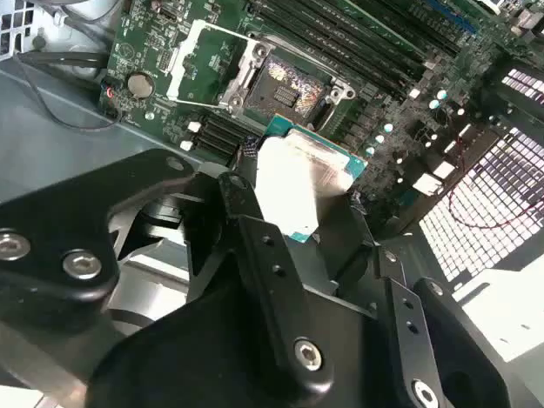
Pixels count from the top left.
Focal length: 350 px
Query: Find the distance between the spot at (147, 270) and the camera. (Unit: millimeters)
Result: about 211 mm
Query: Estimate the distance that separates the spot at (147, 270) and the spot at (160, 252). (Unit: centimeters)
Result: about 1.4 cm
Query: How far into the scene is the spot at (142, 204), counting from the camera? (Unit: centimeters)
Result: about 8.6 cm
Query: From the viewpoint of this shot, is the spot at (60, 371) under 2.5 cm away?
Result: no
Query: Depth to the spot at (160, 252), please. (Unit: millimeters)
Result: about 220 mm
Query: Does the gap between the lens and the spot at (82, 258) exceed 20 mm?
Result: yes
